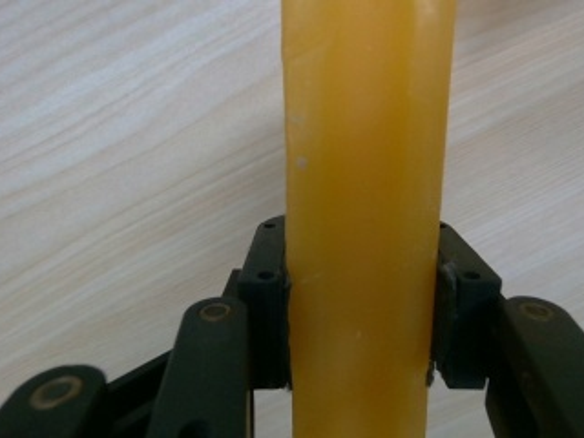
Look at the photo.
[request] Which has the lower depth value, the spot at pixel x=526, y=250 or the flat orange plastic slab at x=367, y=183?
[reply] That would be the flat orange plastic slab at x=367, y=183.
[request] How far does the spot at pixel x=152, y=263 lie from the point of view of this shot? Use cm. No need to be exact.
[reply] Looks like 20 centimetres.
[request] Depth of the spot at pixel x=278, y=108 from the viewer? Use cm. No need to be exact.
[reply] About 18 centimetres.
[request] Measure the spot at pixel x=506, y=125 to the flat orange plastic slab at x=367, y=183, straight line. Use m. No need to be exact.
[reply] Estimated: 0.15 metres.
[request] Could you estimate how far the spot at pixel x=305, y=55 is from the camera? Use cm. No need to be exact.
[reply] Close to 7 centimetres.
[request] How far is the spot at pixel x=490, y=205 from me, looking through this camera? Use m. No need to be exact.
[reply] Its depth is about 0.19 metres.
